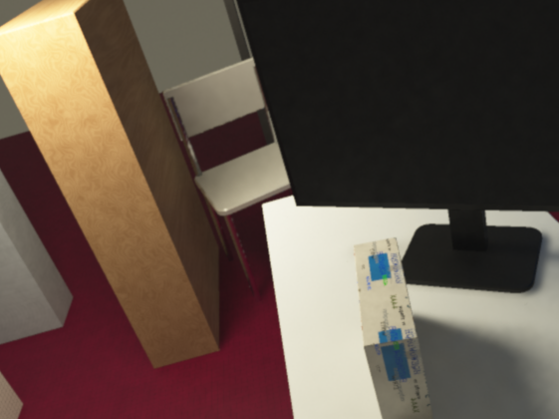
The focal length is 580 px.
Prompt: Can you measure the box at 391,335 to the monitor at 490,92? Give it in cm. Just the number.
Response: 38

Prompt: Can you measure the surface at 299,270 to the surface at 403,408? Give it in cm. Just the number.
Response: 41

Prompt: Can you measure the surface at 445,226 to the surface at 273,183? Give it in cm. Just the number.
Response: 128

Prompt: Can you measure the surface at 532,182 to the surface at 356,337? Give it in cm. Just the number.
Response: 35

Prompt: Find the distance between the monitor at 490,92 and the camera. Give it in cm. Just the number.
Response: 81

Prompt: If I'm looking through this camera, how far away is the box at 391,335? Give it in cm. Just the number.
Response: 67

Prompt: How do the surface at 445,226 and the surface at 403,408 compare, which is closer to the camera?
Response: surface at 403,408

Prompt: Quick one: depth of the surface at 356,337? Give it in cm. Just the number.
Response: 90

